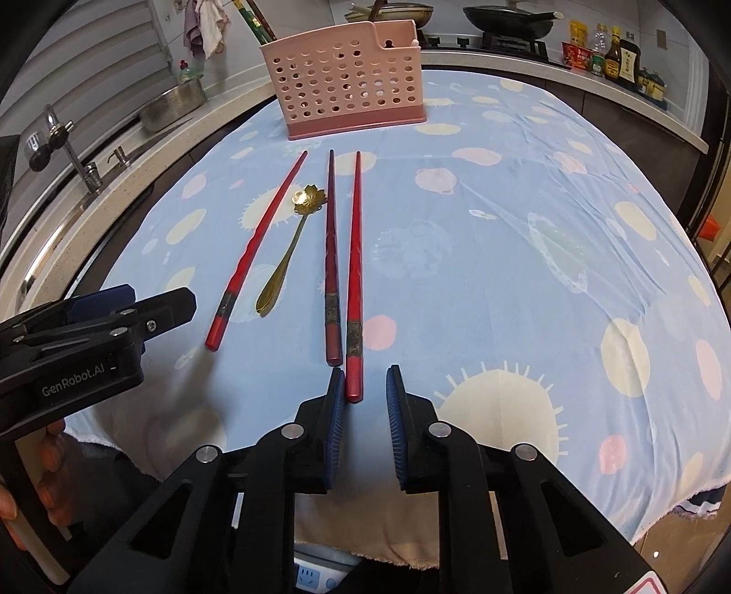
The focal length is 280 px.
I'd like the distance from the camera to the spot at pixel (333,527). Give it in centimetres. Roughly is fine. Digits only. 9
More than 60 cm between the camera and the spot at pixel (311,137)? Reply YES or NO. NO
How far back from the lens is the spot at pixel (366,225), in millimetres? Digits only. 191
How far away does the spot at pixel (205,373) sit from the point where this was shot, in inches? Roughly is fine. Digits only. 6
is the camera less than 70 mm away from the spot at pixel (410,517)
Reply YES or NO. NO
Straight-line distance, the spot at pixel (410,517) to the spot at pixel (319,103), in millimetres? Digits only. 399
